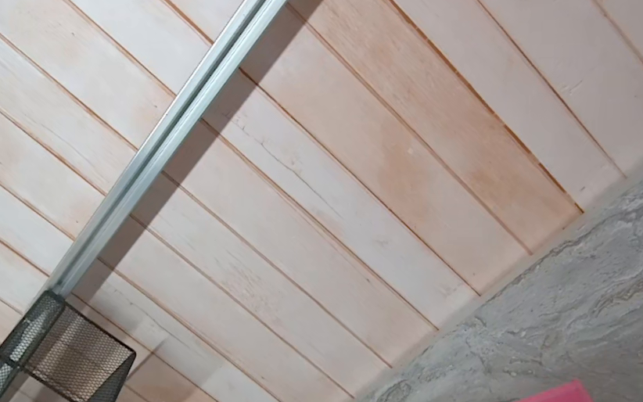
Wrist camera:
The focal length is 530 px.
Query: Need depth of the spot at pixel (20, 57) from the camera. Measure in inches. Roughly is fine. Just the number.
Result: 22
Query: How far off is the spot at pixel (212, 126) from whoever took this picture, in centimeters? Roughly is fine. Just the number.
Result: 58
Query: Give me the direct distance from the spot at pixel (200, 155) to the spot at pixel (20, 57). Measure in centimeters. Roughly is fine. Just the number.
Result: 21
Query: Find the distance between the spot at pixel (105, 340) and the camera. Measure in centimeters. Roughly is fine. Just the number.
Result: 68
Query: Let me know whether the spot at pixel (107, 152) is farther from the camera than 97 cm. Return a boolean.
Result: false
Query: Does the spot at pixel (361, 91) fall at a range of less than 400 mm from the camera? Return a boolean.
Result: false
